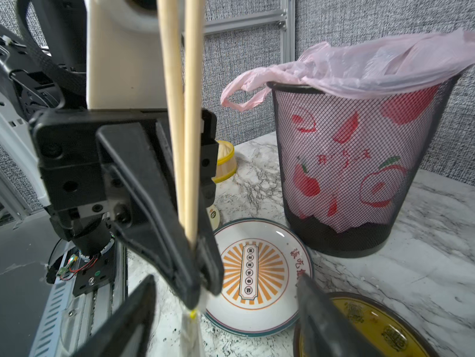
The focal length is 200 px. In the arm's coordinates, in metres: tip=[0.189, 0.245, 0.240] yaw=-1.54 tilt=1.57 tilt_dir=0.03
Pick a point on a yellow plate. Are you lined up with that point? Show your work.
Yellow plate: pixel (381, 316)
Going straight down, the gripper lands at: (228, 287)
Error right in the image ≈ 0.167 m
Error up in the image ≈ 0.089 m (measured parallel to the ground, though from here the point appears below the landing spot)
Image right, in the arm's axes = (cos(yaw), sin(yaw)) = (cos(-1.54), sin(-1.54)) = (0.031, -1.000)
Image up, in the arm's axes = (-sin(yaw), cos(yaw)) = (1.000, 0.031)
Move = error right * image right + error up * image up = 0.167 * (0.031, -1.000) + 0.089 * (1.000, 0.031) = (0.094, -0.164) m
Goal = tip + move = (0.189, 0.245) + (0.094, -0.164) = (0.283, 0.081) m
Length of the move = sqrt(0.094^2 + (-0.164)^2) = 0.189 m
Lined up (within 0.02 m)? 0.189 >= 0.02, so no
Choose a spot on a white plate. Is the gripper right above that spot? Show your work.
White plate: pixel (252, 241)
Going straight down, the gripper lands at: (228, 287)
Error right in the image ≈ 0.018 m
Error up in the image ≈ 0.237 m
Image right, in the arm's axes = (cos(yaw), sin(yaw)) = (cos(-1.54), sin(-1.54)) = (0.031, -1.000)
Image up, in the arm's axes = (-sin(yaw), cos(yaw)) = (1.000, 0.031)
Move = error right * image right + error up * image up = 0.018 * (0.031, -1.000) + 0.237 * (1.000, 0.031) = (0.238, -0.011) m
Goal = tip + move = (0.189, 0.245) + (0.238, -0.011) = (0.427, 0.234) m
Length of the move = sqrt(0.238^2 + (-0.011)^2) = 0.238 m
Lined up (within 0.02 m)? 0.238 >= 0.02, so no
